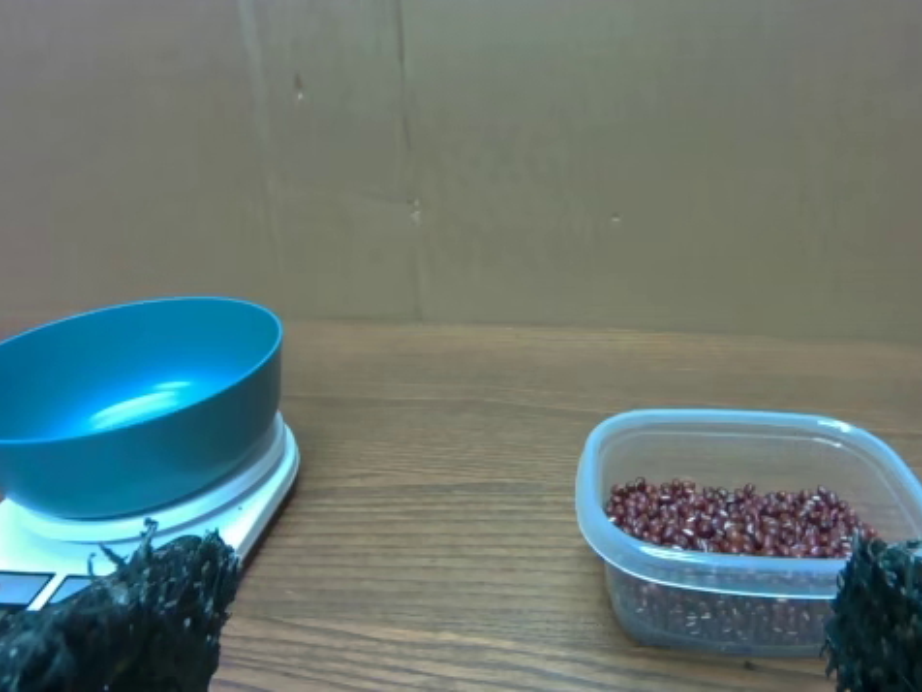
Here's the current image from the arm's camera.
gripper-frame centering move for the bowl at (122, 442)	left by 0.194 m; down by 0.092 m
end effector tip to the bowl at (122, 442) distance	0.274 m
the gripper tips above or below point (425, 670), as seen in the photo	above
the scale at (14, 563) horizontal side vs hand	left
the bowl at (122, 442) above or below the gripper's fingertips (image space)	above
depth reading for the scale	0.315 m
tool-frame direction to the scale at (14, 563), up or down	down
